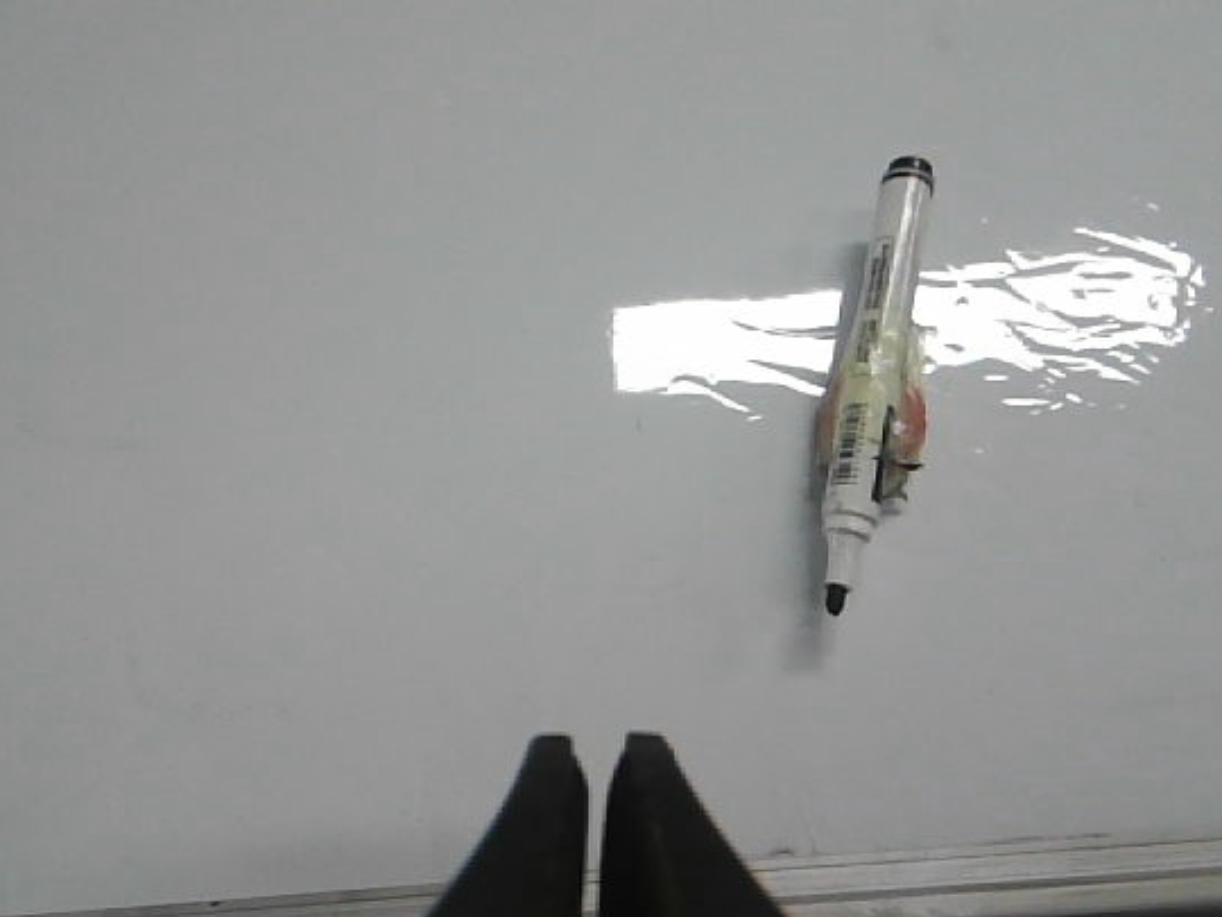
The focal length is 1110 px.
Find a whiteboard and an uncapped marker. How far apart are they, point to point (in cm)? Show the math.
Whiteboard: pixel (211, 451), depth ≈ 31.5 cm
Uncapped marker: pixel (870, 386), depth ≈ 29.9 cm
Offset in the image plane ≈ 18.2 cm
Depth offset = 31.5 − 29.9 = 1.6 cm
Straight-line distance = √(offset in the image plane² + depth offset²) = √(18.2² + 1.6²) = 18.3 cm
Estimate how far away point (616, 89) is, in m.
0.36
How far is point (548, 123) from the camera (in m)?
0.36
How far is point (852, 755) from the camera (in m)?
0.29
